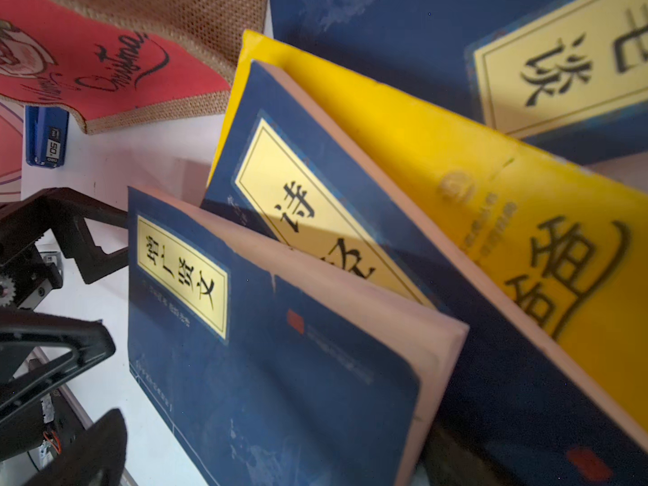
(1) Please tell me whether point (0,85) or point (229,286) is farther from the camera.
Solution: That would be point (0,85).
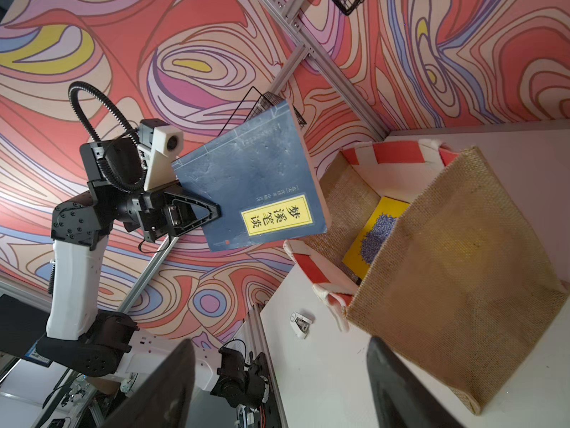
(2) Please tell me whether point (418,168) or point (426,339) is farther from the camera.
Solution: That would be point (418,168).
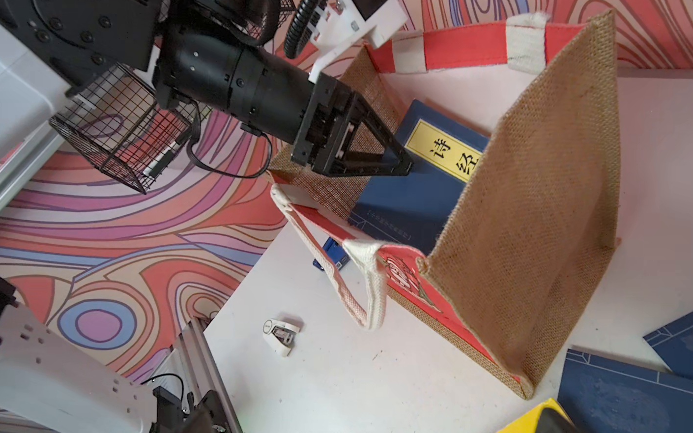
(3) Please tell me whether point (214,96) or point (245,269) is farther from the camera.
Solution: That would be point (245,269).
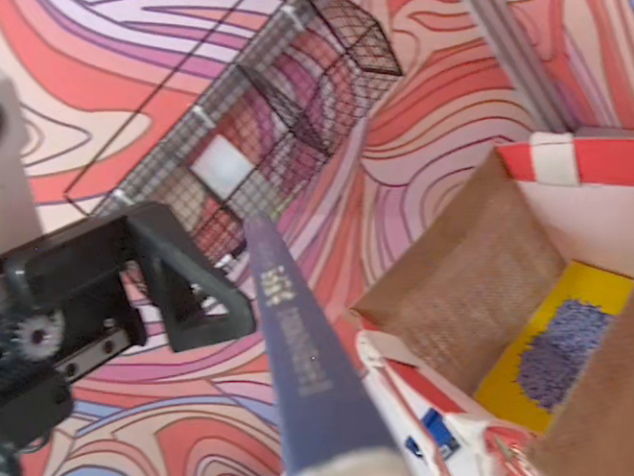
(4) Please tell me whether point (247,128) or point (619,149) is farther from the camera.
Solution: That would be point (247,128).
